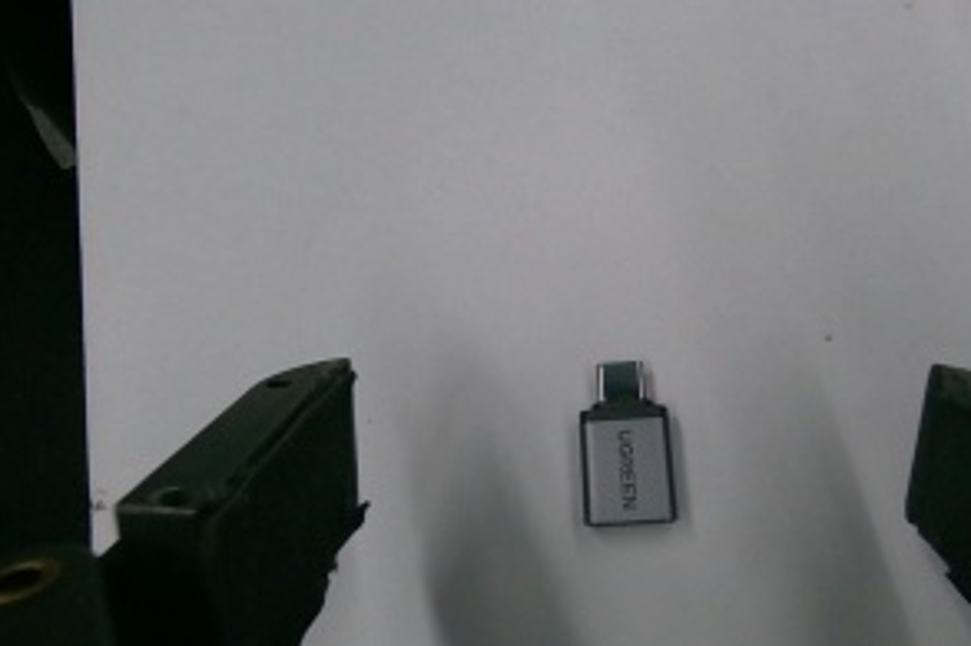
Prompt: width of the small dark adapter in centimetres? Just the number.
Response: 1.3

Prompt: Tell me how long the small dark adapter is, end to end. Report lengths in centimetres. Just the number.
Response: 2.6

